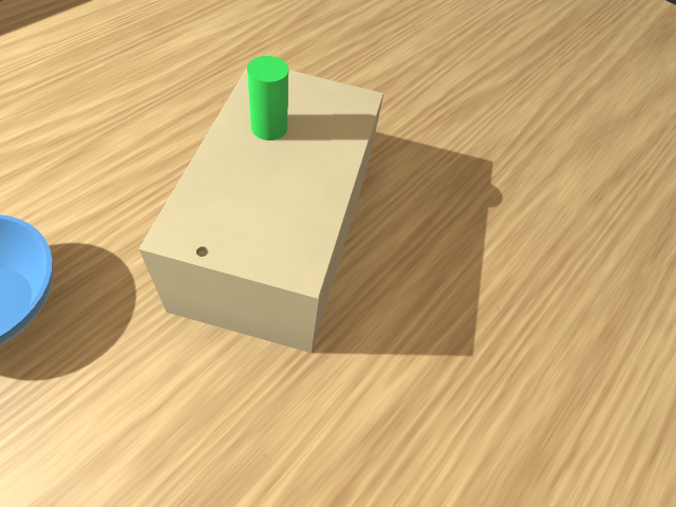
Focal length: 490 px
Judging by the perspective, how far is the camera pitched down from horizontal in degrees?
56 deg
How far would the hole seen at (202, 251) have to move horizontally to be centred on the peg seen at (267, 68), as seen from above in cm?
10.6 cm
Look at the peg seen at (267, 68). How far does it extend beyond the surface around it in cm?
4.6 cm
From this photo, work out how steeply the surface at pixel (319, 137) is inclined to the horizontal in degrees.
0 deg
